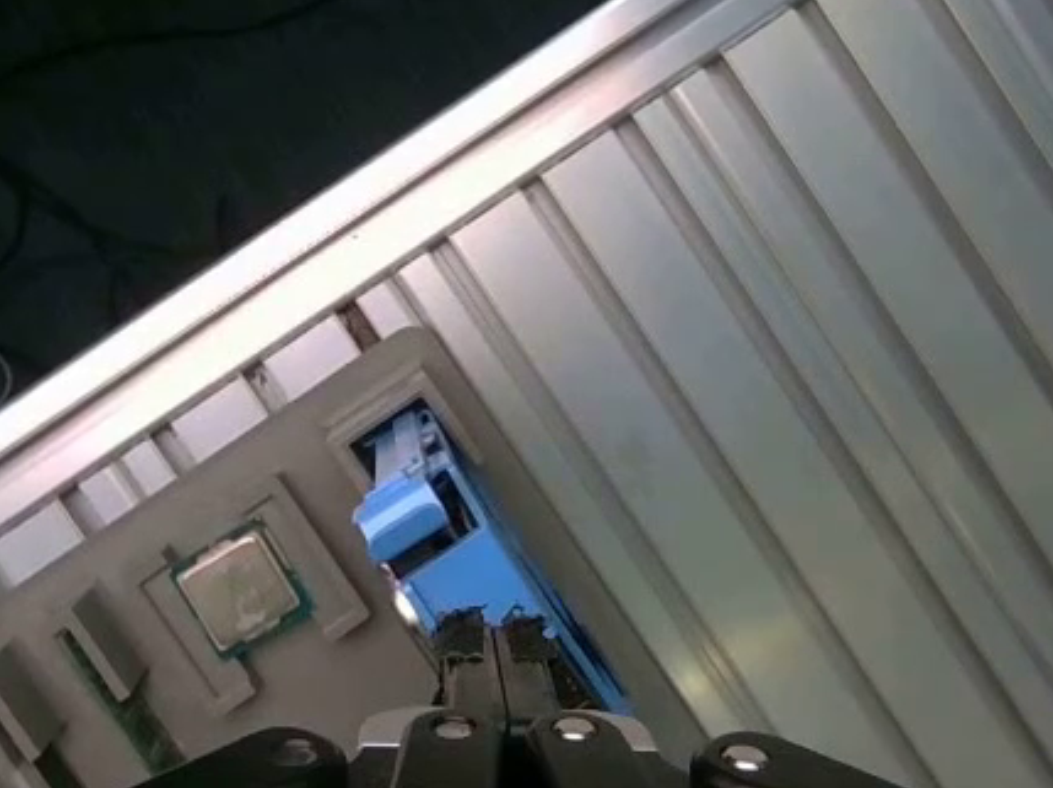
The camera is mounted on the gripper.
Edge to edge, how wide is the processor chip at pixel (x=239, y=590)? Roughly 35 millimeters.
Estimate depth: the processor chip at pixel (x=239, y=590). Roughly 328 millimeters.
